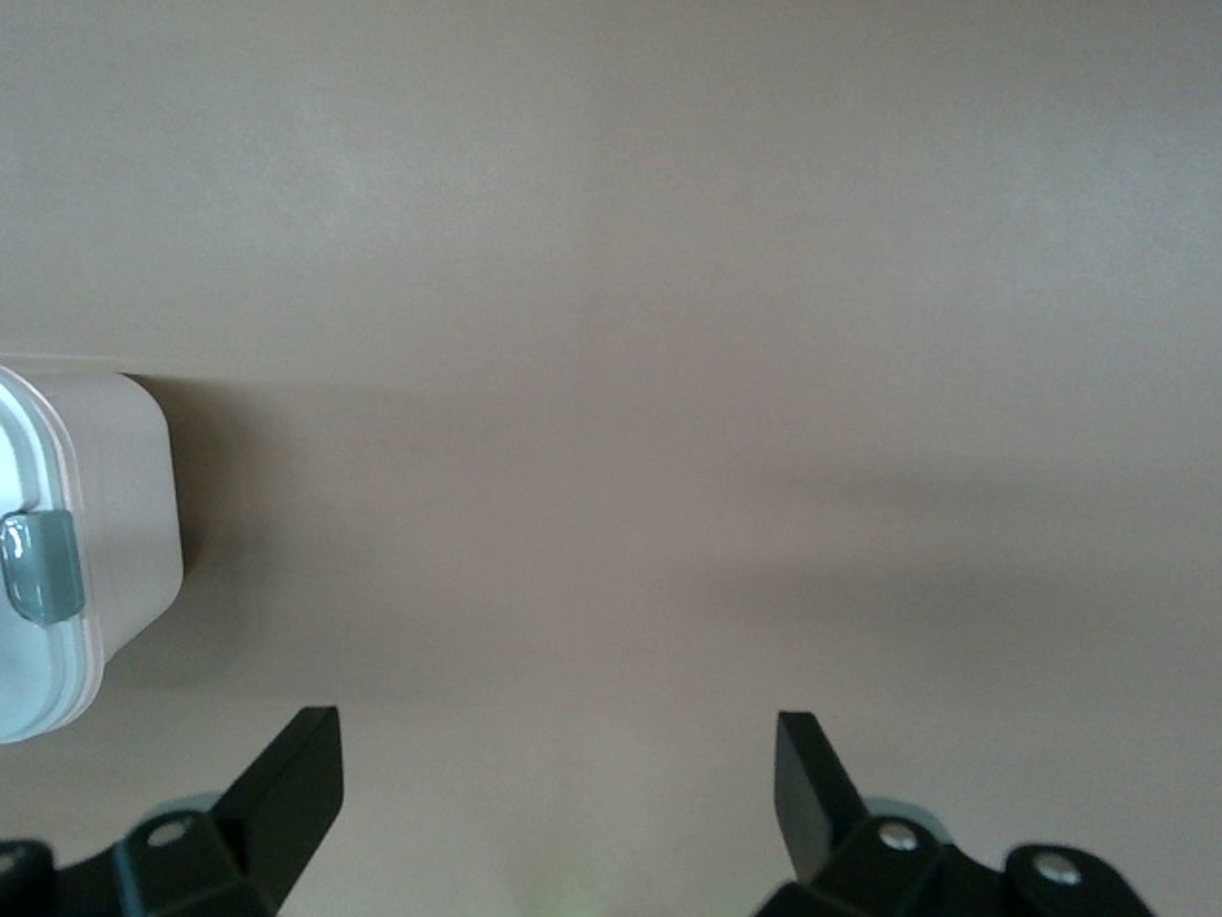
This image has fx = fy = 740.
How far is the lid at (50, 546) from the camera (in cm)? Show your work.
Physical span ≈ 19.1 cm
Edges: (50, 415), (50, 728)
Span in the image = 728 - 415 = 313 px
Distance from the camera = focal length * physical span / span in the image = 740 * 19.1 / 313 = 45.2 cm
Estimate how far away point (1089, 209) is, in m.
0.50
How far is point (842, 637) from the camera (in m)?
0.58
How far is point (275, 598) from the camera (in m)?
0.58
